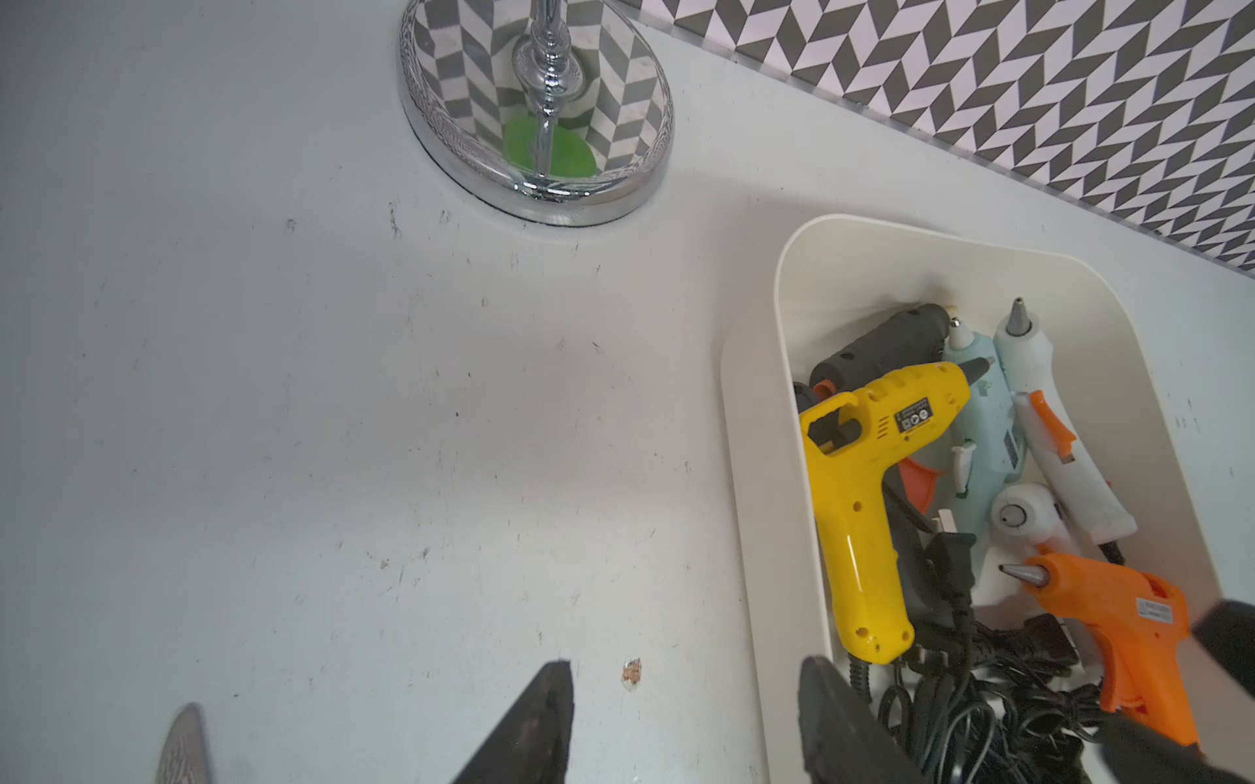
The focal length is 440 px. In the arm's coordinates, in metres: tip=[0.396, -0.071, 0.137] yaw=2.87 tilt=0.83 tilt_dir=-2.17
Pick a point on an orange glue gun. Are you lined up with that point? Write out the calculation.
Orange glue gun: at (1112, 612)
Going straight down, the gripper lands at: (560, 599)
Gap right in the picture ≈ 0.250 m
Gap up in the picture ≈ -0.007 m
Picture right, in the arm's axes = (cos(yaw), sin(yaw)) = (cos(2.87), sin(2.87)) = (-0.963, 0.268)
Picture up, in the arm's axes = (-sin(yaw), cos(yaw)) = (-0.268, -0.963)
Move = gap right × picture right + gap up × picture up = 0.250 × (-0.963, 0.268) + (-0.007) × (-0.268, -0.963) = (-0.239, 0.074) m
Target = tip + move = (0.396, -0.071) + (-0.239, 0.074) = (0.157, 0.003) m
Distance to move = √((-0.239)² + 0.074²) = 0.250 m
Lined up (within 0.02 m)? 0.250 ≥ 0.02, so no
